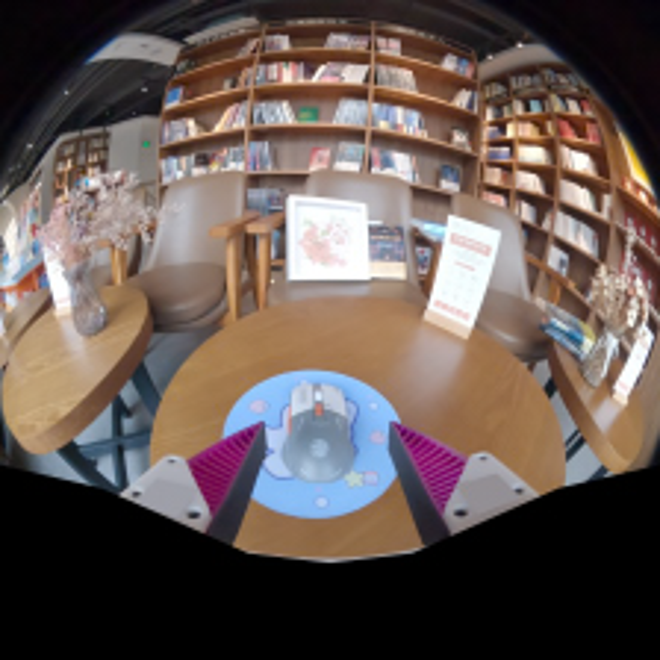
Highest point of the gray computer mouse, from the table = 5.0 cm
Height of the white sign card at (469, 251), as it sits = 20.2 cm
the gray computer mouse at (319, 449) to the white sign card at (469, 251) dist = 40.6 cm
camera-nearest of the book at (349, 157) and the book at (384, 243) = the book at (384, 243)
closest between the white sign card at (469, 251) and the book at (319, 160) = the white sign card
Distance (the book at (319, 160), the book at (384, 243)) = 129.8 cm
